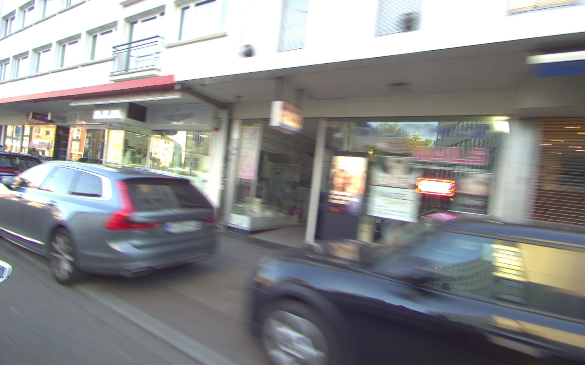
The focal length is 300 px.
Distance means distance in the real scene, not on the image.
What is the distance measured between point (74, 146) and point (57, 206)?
1164 centimetres

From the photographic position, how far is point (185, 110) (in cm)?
901

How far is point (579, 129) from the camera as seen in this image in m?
4.47

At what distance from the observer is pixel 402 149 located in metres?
5.89

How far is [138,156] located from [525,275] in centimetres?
1317

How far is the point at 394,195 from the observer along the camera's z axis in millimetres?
5981

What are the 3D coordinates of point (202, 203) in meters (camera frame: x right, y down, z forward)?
(-1.30, 0.18, 4.26)

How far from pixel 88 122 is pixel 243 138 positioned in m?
8.18

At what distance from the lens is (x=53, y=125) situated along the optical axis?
1426cm

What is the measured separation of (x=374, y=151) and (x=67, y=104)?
1154 centimetres

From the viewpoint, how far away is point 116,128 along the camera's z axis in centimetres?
1108

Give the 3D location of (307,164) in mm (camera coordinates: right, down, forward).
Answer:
(492, -900, 10722)

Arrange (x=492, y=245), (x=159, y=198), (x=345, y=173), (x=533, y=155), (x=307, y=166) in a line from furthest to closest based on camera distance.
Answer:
(x=307, y=166)
(x=345, y=173)
(x=533, y=155)
(x=159, y=198)
(x=492, y=245)

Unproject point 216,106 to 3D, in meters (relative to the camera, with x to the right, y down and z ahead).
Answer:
(-2.10, -2.19, 8.14)

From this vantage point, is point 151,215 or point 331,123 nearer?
point 151,215

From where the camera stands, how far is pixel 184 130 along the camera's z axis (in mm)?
9244

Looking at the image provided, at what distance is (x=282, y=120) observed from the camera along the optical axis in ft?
18.6

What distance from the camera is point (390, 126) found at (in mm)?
6056

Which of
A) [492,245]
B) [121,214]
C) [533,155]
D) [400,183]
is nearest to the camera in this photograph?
[492,245]

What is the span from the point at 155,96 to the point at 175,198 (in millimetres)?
5046

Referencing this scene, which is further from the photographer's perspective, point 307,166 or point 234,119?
point 307,166

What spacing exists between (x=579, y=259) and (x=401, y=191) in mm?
4292

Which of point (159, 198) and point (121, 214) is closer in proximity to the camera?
point (121, 214)
